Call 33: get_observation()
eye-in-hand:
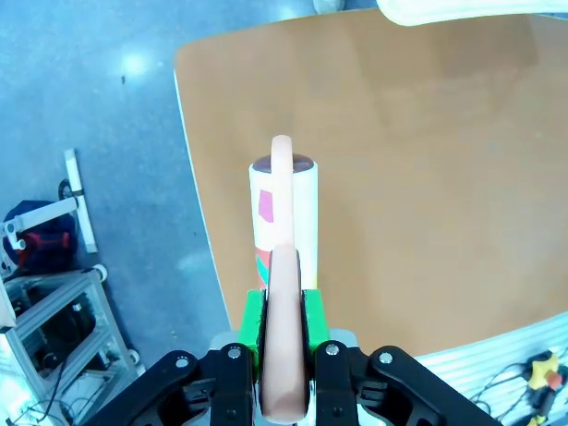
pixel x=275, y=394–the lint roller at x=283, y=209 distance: 8.5 centimeters
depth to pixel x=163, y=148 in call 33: 130.7 centimeters
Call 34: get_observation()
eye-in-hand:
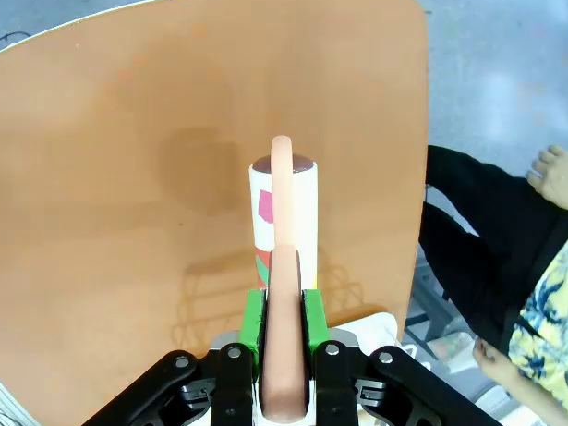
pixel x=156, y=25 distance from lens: 21.6 centimeters
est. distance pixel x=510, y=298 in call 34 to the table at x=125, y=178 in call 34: 70.2 centimeters
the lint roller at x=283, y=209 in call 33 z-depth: 15.6 centimeters
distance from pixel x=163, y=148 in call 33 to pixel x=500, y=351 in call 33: 135.5 centimeters
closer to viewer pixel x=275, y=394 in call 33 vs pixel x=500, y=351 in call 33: Pixel x=275, y=394 in call 33
